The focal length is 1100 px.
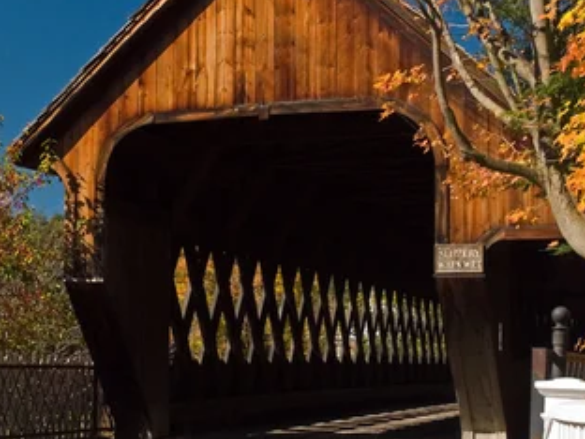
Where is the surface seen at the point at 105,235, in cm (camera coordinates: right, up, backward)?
(-249, -21, -1466)

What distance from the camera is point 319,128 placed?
15.8 metres

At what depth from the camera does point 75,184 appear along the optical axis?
584 inches

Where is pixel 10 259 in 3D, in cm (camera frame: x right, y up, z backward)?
(-399, -57, -1551)

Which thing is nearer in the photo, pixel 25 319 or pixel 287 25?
pixel 287 25

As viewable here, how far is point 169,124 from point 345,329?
10.3 meters

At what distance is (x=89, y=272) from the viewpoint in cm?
1460

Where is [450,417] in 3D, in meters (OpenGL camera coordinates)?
(3.41, -4.25, -23.53)

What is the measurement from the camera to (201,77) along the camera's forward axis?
14427 millimetres

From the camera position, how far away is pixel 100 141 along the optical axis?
48.3 ft

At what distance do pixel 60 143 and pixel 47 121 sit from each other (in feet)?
1.28

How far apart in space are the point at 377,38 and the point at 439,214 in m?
2.32

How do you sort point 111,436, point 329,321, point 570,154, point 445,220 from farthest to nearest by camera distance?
point 329,321 > point 111,436 > point 445,220 > point 570,154

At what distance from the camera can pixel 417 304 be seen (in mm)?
32612

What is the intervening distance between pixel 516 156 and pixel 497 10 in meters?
1.41

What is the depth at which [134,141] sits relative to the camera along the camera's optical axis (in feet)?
49.7

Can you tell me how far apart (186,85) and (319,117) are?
1.86 metres

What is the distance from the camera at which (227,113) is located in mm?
14196

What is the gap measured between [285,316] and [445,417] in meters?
4.78

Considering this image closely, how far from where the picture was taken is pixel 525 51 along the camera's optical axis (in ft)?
37.8

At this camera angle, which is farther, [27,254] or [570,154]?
[27,254]

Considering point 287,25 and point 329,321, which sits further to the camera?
point 329,321

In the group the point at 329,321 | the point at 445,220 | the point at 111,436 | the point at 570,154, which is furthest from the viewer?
the point at 329,321
